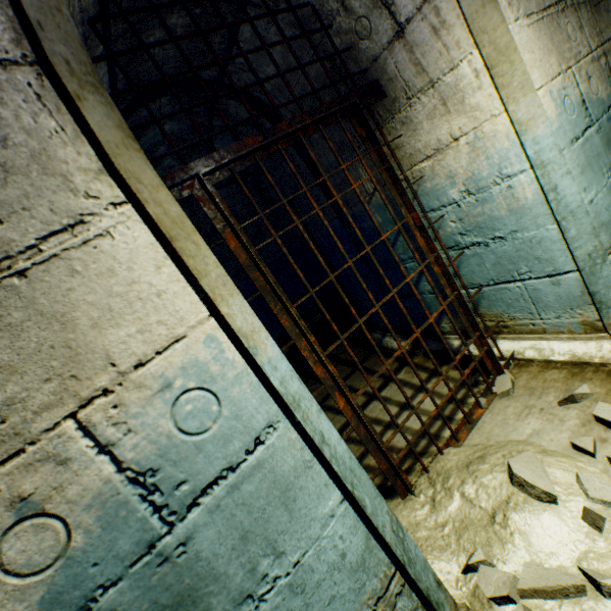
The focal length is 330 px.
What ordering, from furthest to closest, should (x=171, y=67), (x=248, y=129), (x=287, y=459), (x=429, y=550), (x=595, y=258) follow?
1. (x=248, y=129)
2. (x=171, y=67)
3. (x=595, y=258)
4. (x=429, y=550)
5. (x=287, y=459)

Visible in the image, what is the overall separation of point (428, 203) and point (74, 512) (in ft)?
7.90

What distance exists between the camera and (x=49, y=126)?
27.9 inches

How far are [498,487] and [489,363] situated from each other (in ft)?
3.14

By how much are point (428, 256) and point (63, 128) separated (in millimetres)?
1949

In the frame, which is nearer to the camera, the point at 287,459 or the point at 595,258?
the point at 287,459

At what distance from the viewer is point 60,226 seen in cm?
70

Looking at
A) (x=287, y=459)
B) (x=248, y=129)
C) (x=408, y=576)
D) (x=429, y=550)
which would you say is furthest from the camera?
(x=248, y=129)

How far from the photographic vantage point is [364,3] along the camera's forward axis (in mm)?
1792

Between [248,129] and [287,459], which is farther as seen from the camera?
[248,129]

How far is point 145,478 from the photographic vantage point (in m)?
0.73

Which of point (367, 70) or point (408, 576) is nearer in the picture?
point (408, 576)

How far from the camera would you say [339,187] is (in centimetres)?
287

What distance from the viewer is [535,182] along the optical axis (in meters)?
1.76

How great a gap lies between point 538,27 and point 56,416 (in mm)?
2590

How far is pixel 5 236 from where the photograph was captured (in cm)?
66

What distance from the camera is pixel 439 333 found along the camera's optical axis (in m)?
2.06

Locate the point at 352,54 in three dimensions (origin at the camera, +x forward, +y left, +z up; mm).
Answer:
(2038, -294, 1574)

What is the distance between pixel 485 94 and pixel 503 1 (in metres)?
0.38

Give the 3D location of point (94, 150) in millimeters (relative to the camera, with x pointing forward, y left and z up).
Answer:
(754, 488, 358)

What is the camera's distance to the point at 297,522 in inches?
34.7

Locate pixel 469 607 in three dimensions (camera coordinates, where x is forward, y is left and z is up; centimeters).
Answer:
(122, -61, -113)

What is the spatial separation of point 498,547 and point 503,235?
1.67 meters
